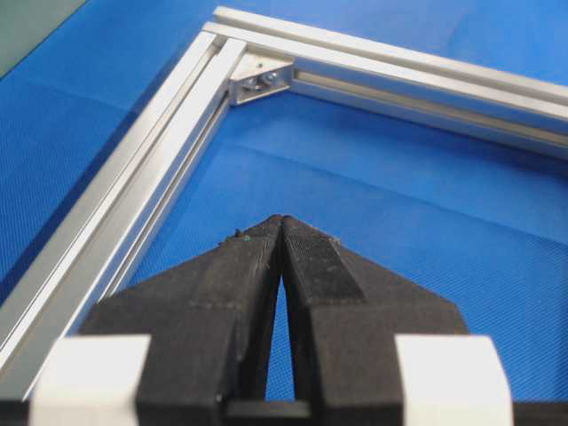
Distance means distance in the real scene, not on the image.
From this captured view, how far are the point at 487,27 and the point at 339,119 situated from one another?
155 millimetres

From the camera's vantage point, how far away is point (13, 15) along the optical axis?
0.37m

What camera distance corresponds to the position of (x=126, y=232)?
245 millimetres

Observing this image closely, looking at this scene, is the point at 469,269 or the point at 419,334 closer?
the point at 419,334

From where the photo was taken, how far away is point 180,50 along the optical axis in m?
0.37

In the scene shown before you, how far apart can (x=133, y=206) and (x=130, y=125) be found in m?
0.09

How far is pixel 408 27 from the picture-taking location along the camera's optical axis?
394 millimetres

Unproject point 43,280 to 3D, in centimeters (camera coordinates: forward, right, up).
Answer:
(23.0, -9.4, -2.9)

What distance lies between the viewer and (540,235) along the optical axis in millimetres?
279

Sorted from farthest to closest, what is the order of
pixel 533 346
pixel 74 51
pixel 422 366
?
pixel 74 51
pixel 533 346
pixel 422 366

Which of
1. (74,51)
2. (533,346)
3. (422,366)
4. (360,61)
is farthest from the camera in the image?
(74,51)

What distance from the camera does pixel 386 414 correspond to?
0.06 metres

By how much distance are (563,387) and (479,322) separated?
0.04 meters

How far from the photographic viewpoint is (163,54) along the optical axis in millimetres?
366

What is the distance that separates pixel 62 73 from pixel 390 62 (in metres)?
0.20

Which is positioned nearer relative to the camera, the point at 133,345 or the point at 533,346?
the point at 133,345

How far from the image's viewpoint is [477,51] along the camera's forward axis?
37.9 cm

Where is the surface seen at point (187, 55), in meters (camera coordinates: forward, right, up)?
(0.334, -0.051, 0.091)

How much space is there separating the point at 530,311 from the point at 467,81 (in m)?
0.13

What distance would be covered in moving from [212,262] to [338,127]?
23.4cm

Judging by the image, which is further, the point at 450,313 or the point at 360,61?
the point at 360,61

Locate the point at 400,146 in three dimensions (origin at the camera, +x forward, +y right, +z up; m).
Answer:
(0.314, 0.071, 0.035)

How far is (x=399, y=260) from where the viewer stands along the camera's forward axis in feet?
0.87
